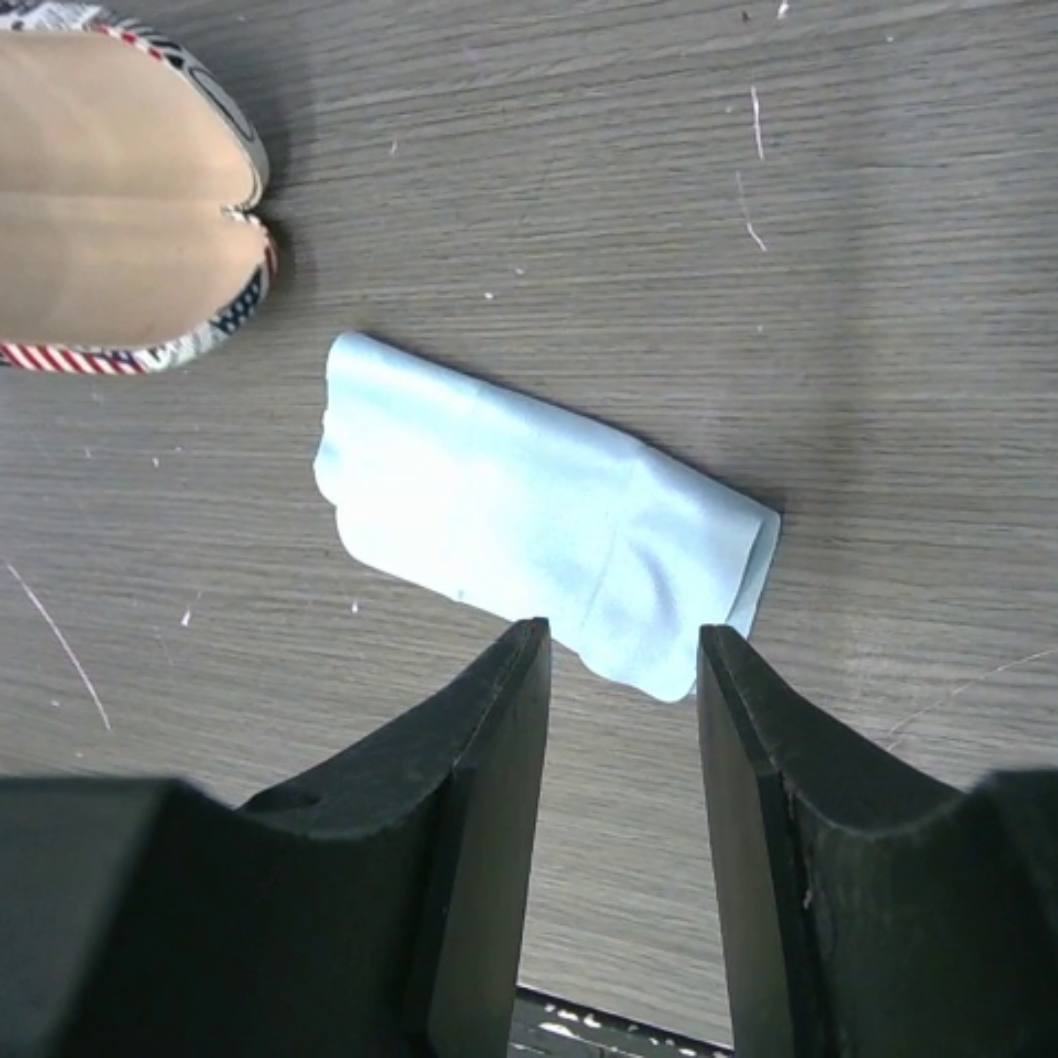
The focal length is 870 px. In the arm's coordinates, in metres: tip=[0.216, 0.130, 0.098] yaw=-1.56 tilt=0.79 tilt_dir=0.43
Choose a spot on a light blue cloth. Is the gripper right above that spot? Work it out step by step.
Light blue cloth: at (472, 490)
Going straight down, the gripper lands at: (746, 558)
Offset right in the image ≈ -0.085 m
Offset up in the image ≈ 0.014 m
Image right, in the arm's axes = (cos(yaw), sin(yaw)) = (cos(-1.56), sin(-1.56)) = (0.011, -1.000)
Image up, in the arm's axes = (-sin(yaw), cos(yaw)) = (1.000, 0.011)
Move = offset right × image right + offset up × image up = -0.085 × (0.011, -1.000) + 0.014 × (1.000, 0.011) = (0.013, 0.085) m
New position = tip + move = (0.216, 0.130) + (0.013, 0.085) = (0.229, 0.215) m
Distance to move = √(0.013² + 0.085²) = 0.086 m
Lined up (within 0.02 m)? 0.086 ≥ 0.02, so no
